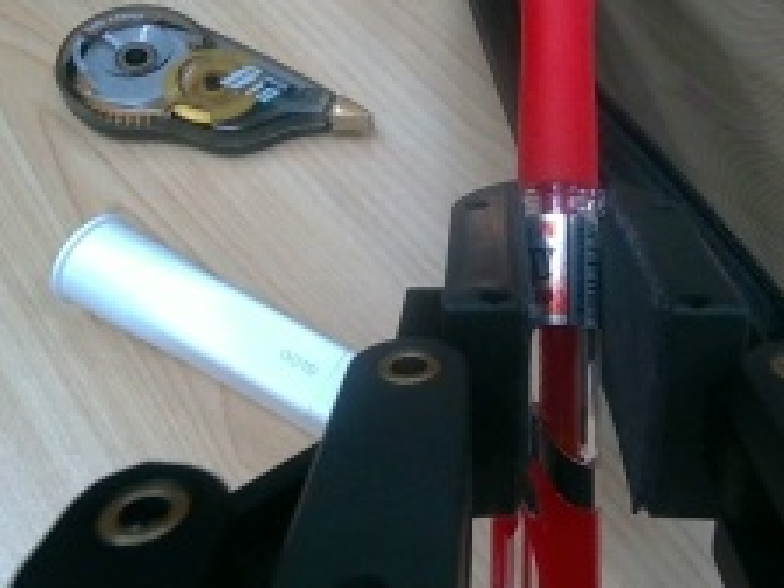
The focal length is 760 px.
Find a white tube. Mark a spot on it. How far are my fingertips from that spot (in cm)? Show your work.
Where the fingertips would meet: at (544, 274), depth ≈ 11.2 cm
White tube: at (124, 278), depth ≈ 19.3 cm
Ahead = object depth - fingertip depth = 19.3 - 11.2 = 8.1 cm
Right of the fingertips ≈ -10.0 cm
Down from the fingertips ≈ 0.7 cm
Straight-line distance = √(ahead² + right² + down²) = √(8.1² + (-10.0)² + 0.7²) = 12.9 cm
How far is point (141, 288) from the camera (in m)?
0.192
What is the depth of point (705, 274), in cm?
8.3
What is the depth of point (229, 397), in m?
0.200
